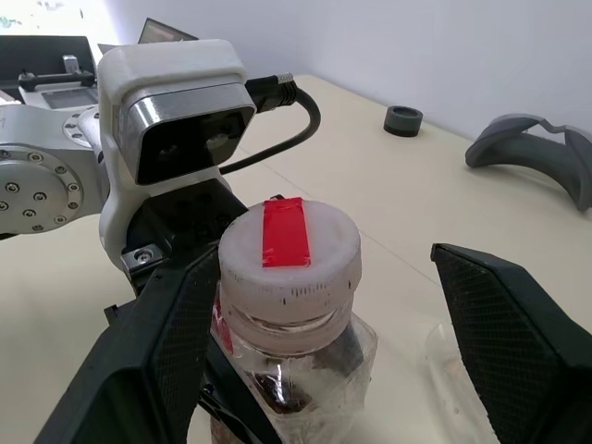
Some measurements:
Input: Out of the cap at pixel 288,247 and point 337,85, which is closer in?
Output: Looks like the cap at pixel 288,247.
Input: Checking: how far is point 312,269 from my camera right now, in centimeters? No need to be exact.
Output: It's roughly 9 cm from the lens.
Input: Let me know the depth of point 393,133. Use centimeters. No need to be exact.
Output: Maybe 64 cm.
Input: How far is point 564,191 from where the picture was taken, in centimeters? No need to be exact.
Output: That's 52 cm.
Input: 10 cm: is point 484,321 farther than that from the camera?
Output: No
